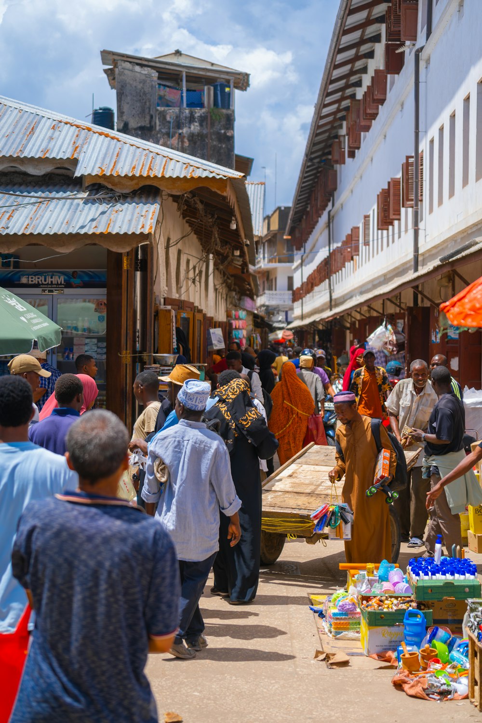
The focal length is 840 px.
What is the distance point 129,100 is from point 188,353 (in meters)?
13.7

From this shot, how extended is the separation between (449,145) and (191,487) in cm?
1154

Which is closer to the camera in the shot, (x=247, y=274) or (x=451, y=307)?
(x=451, y=307)

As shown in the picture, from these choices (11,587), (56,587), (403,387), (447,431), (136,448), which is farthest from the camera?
(403,387)

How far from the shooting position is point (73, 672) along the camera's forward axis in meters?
2.39

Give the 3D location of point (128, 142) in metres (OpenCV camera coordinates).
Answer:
(-1.41, -2.74, 10.59)

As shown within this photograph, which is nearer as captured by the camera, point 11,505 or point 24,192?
point 11,505

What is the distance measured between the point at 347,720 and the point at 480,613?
1.05m

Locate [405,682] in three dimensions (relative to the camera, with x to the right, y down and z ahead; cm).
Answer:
(96, 188, 494)

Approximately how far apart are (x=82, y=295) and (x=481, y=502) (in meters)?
5.24

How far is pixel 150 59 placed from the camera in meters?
24.1

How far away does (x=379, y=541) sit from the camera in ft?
22.2

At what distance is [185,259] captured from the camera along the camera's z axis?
14.2 meters

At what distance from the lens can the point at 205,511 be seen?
5203 millimetres

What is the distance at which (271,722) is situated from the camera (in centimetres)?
445

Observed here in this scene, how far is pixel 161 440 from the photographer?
526 cm

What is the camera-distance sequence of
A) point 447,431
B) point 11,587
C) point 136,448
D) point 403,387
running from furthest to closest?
point 403,387
point 447,431
point 136,448
point 11,587

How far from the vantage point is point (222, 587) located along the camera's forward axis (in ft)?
22.9

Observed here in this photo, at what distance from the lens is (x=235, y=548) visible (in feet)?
21.8

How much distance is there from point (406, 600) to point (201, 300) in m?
11.9

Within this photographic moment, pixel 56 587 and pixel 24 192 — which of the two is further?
pixel 24 192

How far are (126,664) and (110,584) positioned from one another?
0.24 meters

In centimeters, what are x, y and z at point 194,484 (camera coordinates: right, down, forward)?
(-29, 76, 519)
